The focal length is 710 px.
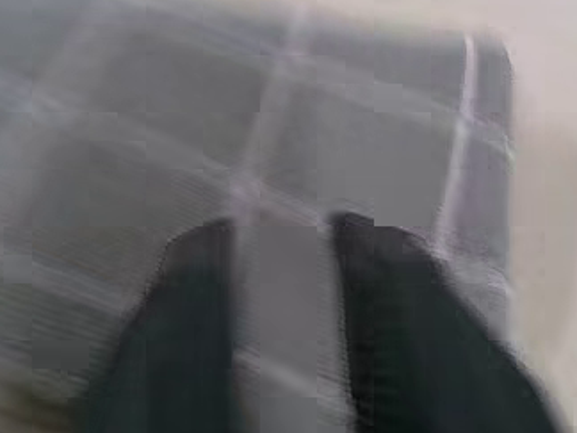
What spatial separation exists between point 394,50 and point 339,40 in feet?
0.044

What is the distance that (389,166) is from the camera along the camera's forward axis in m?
0.144

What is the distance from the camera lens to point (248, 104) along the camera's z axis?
0.149 metres

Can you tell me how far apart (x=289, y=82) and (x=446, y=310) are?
90 mm

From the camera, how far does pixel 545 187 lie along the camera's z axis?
168 millimetres

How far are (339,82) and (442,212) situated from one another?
0.125ft

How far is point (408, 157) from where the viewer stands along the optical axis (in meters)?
0.147

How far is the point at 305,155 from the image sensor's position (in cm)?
14.2

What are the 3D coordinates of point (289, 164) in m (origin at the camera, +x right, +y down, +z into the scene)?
(0.000, -0.010, 0.140)

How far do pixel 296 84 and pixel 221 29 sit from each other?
0.089ft

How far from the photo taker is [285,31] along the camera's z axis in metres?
0.172

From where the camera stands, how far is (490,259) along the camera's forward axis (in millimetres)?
143

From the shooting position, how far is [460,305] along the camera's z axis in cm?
7.9

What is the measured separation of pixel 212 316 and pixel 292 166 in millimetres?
68

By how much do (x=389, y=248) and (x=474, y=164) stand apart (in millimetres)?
78

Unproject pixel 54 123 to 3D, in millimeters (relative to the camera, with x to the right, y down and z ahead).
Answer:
(-47, -19, 139)

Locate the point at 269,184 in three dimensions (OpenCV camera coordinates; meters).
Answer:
(-0.004, -0.006, 0.137)

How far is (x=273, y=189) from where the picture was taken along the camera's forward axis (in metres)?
0.136
